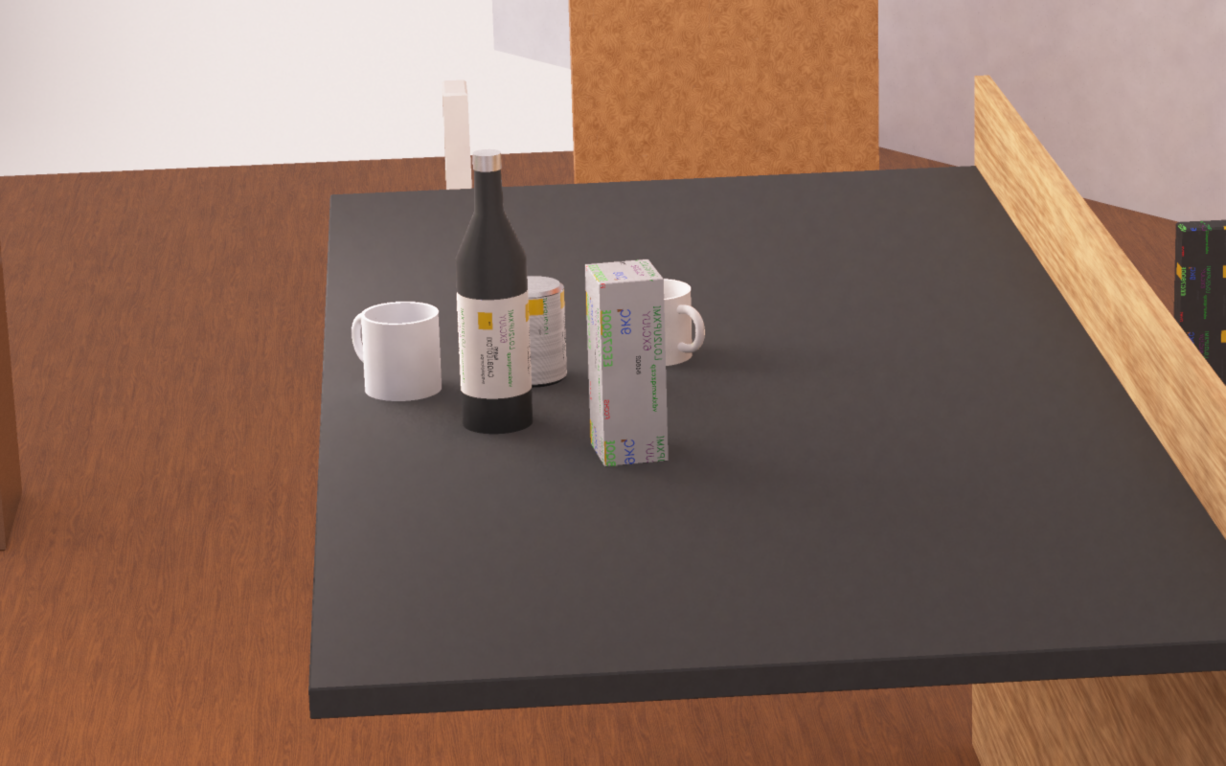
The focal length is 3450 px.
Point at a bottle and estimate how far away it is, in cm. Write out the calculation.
Position in the image: (492, 311)
Edges: (486, 149), (498, 433)
Apparent size = sqrt((498 - 486)**2 + (433 - 149)**2) = 284 px
Real size ~ 30.8 cm
Depth = focal length * real size / apparent size = 3450 * 30.8 / 284 = 374.2 cm
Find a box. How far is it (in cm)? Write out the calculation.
Position in the image: (626, 362)
Edges: (623, 261), (630, 464)
Apparent size = sqrt((630 - 623)**2 + (464 - 261)**2) = 203 px
Real size ~ 21.1 cm
Depth = focal length * real size / apparent size = 3450 * 21.1 / 203 = 358.6 cm
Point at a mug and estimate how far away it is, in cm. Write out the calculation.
Position in the image: (399, 350)
Edges: (356, 353), (438, 349)
Apparent size = sqrt((438 - 356)**2 + (353 - 349)**2) = 82 px
Real size ~ 9.3 cm
Depth = focal length * real size / apparent size = 3450 * 9.3 / 82 = 391.3 cm
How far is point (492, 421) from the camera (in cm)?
368.7
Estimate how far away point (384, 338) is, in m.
3.787
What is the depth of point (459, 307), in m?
3.672
